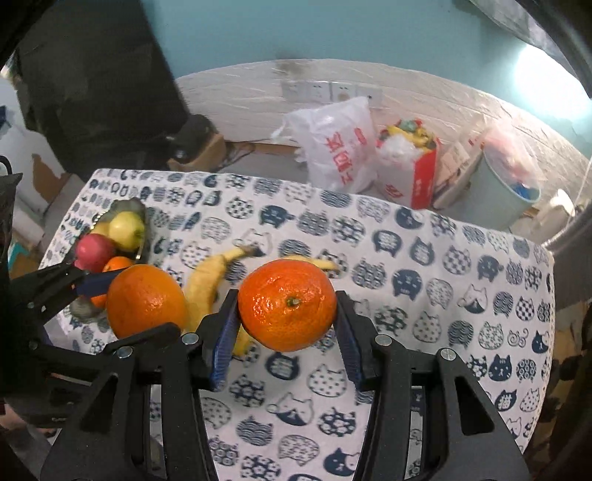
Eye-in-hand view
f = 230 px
A grasp on the small orange seen at (x=286, y=299) requires a jaw opening of about 4.4 cm.
In this image, the depth of the small orange seen at (x=286, y=299) is roughly 9.0 cm.
A straight line from the small orange seen at (x=286, y=299) to the bucket seen at (x=476, y=206) would be 75.7 cm long.
